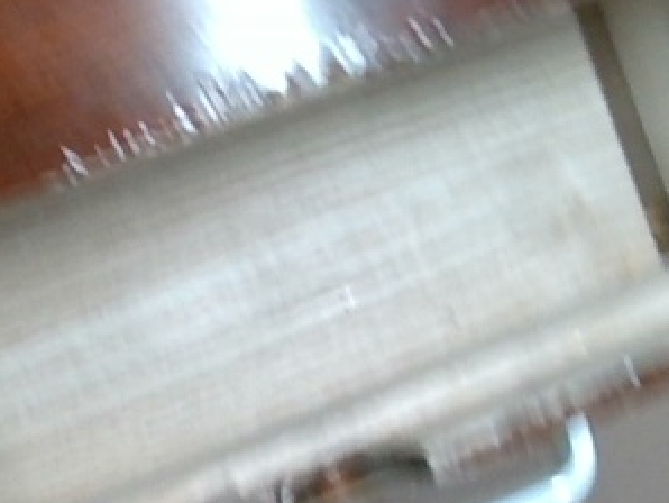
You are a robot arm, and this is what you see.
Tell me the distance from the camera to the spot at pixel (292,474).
About 24 cm from the camera.
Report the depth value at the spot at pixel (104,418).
Around 27 cm.
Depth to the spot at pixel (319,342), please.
That's 29 cm.
